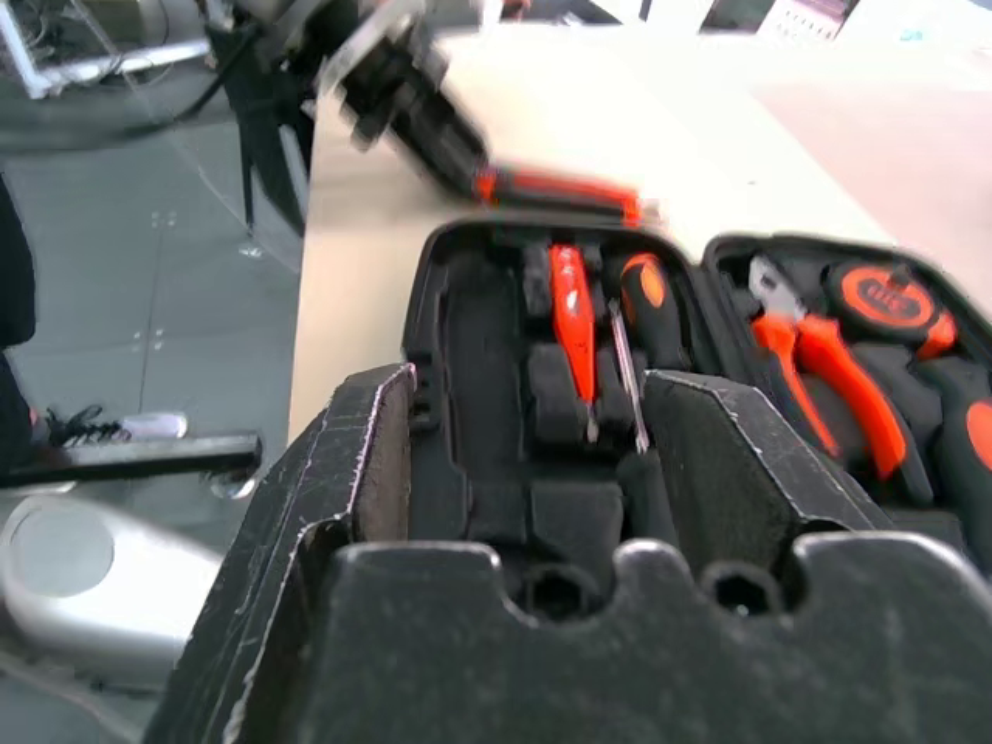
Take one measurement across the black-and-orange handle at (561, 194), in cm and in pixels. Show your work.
Real size ≈ 9.9 cm
Edge pixels: (474, 181), (640, 206)
Size in the image = √((640 - 474)² + (206 - 181)²) = 168 px
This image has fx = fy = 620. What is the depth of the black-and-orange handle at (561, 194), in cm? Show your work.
Distance from the camera = focal length × real size / size in the image = 620 × 9.9 / 168 = 36.5 cm
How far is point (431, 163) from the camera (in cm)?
36.0
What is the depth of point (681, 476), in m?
0.096
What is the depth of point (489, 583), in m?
0.062
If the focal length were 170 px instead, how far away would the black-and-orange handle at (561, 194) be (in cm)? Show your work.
Distance from the camera = focal length × real size / size in the image = 170 × 9.9 / 168 = 10.0 cm
